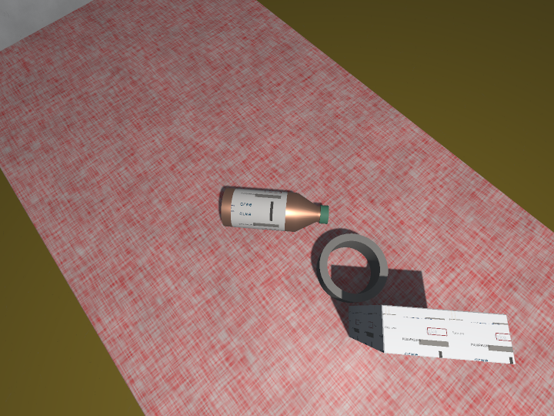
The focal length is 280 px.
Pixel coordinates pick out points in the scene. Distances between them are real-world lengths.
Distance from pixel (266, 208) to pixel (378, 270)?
~7.4 inches
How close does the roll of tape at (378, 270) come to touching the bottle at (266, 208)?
~1.1 inches
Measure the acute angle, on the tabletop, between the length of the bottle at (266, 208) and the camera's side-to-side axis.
~5°
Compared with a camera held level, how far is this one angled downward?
~70°
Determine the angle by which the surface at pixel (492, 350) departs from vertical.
~90°
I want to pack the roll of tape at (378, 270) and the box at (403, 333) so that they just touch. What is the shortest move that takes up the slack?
~0.2 inches
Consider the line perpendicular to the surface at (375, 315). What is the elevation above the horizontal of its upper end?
~0°
